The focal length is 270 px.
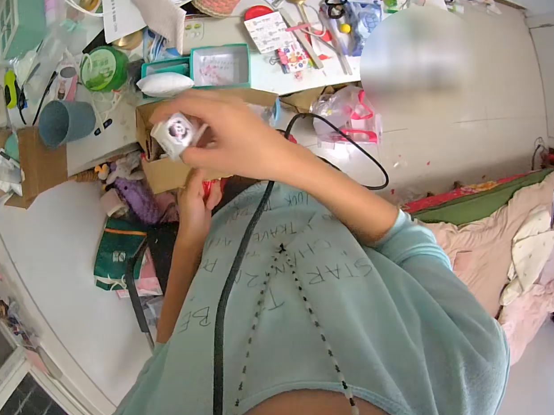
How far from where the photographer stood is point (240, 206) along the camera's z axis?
421 millimetres

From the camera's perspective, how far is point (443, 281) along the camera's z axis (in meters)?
0.211

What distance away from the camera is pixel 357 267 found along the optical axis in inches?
9.26

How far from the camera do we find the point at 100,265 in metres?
0.890

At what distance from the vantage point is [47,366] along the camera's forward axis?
54.9 cm

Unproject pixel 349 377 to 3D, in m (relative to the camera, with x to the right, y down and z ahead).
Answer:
(0.052, 0.112, 0.153)

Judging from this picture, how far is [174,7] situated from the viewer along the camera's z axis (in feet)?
1.106

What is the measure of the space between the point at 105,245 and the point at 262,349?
3.442ft

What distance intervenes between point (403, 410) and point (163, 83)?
498 millimetres

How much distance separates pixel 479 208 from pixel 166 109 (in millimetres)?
1163

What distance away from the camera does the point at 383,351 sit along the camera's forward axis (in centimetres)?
15.9

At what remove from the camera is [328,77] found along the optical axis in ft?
1.615

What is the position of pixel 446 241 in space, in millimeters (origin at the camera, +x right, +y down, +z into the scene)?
(639, 115, 872)

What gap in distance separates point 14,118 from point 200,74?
1.747 feet

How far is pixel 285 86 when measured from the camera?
0.499m

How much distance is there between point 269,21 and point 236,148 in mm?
364

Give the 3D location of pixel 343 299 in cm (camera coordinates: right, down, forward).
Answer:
(5.4, 7.2, 20.5)
